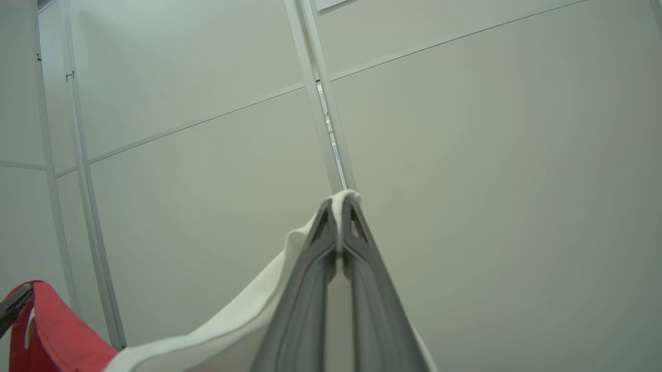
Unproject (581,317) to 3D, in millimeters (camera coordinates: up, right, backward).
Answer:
(-274, 528, -504)

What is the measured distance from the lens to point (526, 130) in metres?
0.518

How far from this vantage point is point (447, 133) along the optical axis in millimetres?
551

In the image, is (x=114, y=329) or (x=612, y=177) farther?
(x=114, y=329)

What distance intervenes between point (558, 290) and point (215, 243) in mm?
809

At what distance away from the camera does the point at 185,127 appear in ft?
2.269

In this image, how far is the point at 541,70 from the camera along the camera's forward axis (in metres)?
0.510

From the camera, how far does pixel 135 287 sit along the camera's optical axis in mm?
743

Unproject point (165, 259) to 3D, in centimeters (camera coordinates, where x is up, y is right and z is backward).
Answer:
(-21.1, -47.3, -72.1)

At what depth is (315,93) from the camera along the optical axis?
607 millimetres

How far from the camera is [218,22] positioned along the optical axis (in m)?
0.663

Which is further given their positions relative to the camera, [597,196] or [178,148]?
[178,148]

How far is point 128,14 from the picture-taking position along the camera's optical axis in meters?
0.727

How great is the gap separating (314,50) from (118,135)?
644mm

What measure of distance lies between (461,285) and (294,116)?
546mm

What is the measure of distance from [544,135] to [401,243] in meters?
0.373

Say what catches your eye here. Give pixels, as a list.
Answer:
- white sleeve [243, 321]
